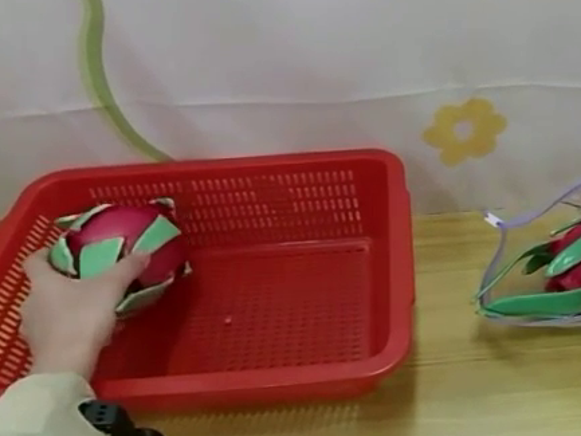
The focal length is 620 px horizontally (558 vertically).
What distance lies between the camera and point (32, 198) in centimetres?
62.8

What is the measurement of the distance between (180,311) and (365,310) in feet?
0.582

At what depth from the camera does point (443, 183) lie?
0.621 metres

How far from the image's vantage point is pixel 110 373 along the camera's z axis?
0.597m

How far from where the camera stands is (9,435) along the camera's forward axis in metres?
0.369

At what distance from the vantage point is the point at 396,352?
430mm

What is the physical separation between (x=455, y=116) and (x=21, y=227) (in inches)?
15.50

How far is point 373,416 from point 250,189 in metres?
0.284

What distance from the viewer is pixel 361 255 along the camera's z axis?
0.626 m

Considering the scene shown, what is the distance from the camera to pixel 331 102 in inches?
22.17

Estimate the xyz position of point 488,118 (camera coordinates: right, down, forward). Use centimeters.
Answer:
(18.3, -10.5, 56.5)

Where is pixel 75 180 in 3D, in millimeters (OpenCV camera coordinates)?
(-189, -37, 639)

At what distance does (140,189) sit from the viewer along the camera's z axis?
65.3cm

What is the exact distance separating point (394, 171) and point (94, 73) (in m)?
0.264

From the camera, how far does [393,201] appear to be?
0.533 metres

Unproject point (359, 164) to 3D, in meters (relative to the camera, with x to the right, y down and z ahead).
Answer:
(0.065, -0.056, 0.591)
